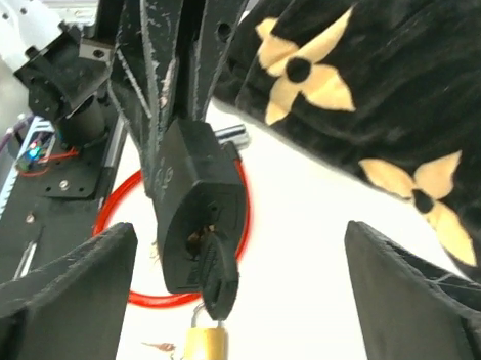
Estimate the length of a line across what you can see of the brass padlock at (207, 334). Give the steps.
True size ≈ 3.7 cm
Edges: (187, 333), (227, 336)
Apparent size = sqrt((227 - 187)^2 + (336 - 333)^2) = 40 px
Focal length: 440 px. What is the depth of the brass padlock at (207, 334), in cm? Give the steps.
Distance = focal length * true size / apparent size = 440 * 3.7 / 40 = 40.7 cm
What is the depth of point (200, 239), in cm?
16.3
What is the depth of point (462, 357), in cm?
7.1
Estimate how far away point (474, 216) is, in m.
0.42
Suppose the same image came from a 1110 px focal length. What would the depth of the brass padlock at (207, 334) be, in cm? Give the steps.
Distance = focal length * true size / apparent size = 1110 * 3.7 / 40 = 102.7 cm
